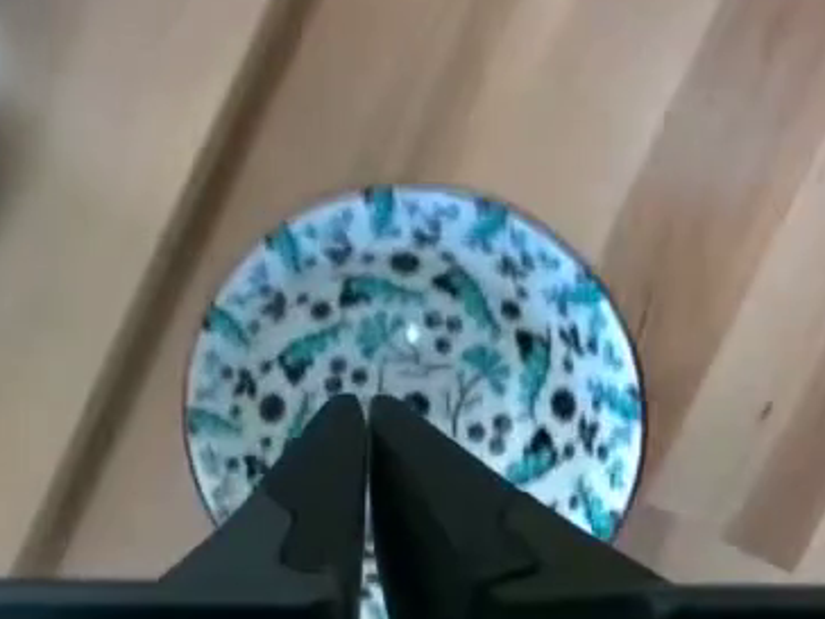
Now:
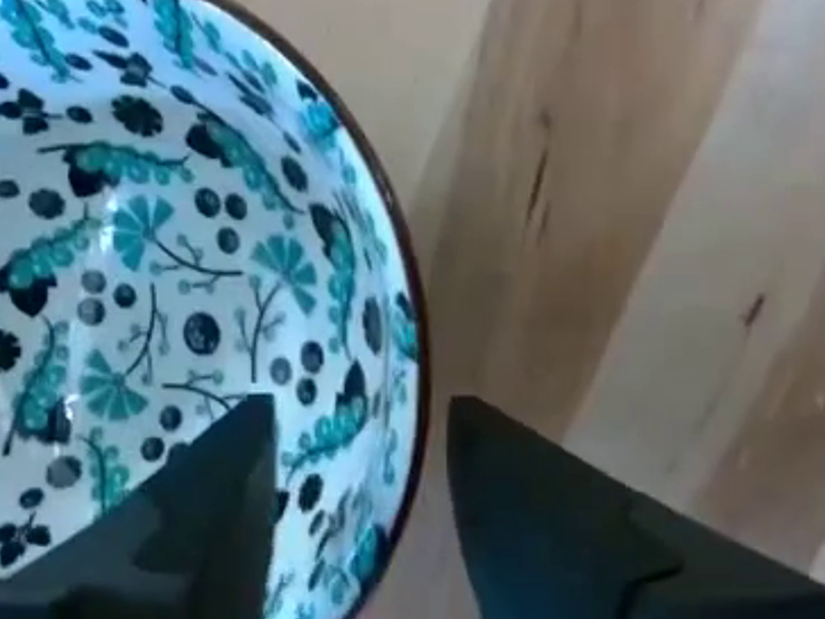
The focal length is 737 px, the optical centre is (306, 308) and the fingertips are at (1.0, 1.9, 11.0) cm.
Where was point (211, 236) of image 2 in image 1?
[431, 342]
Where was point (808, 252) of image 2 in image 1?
[793, 381]
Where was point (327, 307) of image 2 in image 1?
[516, 393]
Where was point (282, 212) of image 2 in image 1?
[490, 330]
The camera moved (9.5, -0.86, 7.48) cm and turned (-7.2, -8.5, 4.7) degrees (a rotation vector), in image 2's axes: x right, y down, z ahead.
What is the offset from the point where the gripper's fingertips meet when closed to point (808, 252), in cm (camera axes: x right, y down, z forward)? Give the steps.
Same point in image 1: (793, 381)
Lens distortion: small
Without the rotation = (793, 381) rotated by (7.2, 8.5, -4.7) degrees = (969, 241)
Parallax in x = 969 - 808 = 161 px
Pixels from centre = 969 - 306 = 663 px
Depth = (focal length · move right - pixels from centre · move ahead) / parallax = (737 · 9.5 - 663 · 7.48) / 161 = (7001.5 - 4959.24) / 161 = 2042.26 / 161 = 12.7 cm
Right of the camera = (x - centre x) · depth / focal length = (808 - 306) · 12.7 / 737 = 8.7 cm
Down from the camera = (y - centre y) · depth / focal length = (252 - 308) · 12.7 / 737 = -1.0 cm
From the fingertips = (right, down, depth) - fingertips = (8.7, -1.0, 12.7) - (1.0, 1.9, 11.0) = (7.7, -2.9, 1.7) cm
Between the fingers? no
